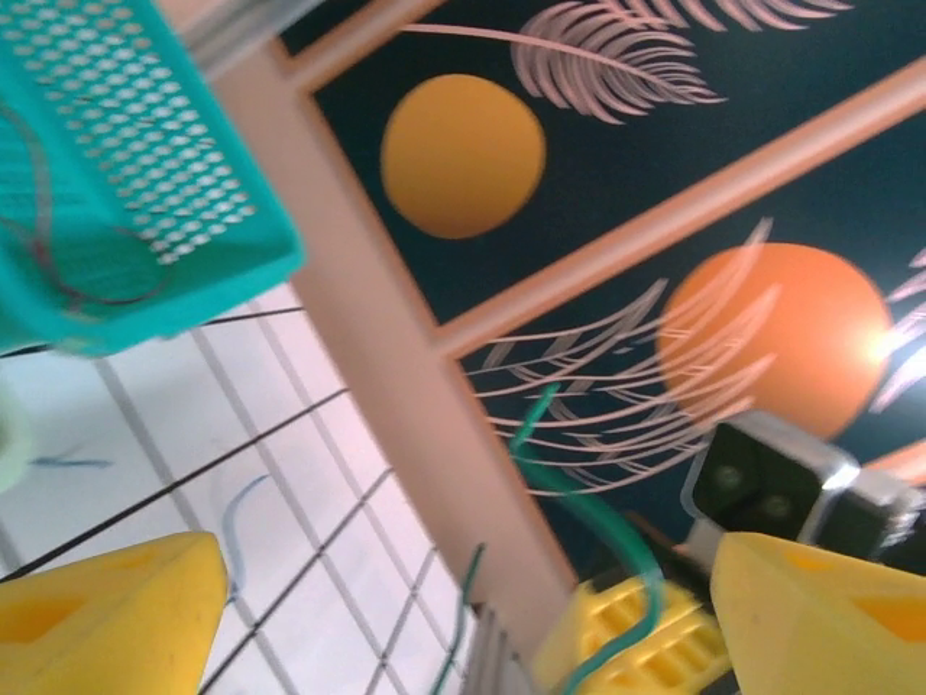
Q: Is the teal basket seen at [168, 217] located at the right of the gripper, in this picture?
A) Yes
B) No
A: B
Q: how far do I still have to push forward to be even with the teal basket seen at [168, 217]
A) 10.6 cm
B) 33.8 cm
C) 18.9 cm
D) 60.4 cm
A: B
